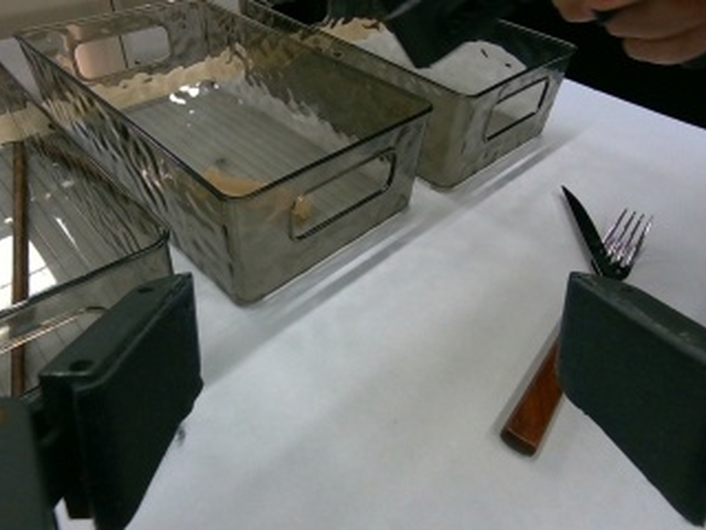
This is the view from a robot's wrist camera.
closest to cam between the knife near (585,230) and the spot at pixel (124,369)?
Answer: The spot at pixel (124,369).
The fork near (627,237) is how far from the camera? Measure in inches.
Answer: Around 13 in.
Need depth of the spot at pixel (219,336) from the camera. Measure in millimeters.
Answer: Around 253 mm.
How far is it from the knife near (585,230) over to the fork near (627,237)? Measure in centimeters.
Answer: Around 3 cm.
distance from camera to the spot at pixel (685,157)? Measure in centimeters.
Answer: Around 43 cm.
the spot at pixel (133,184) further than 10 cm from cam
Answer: Yes.
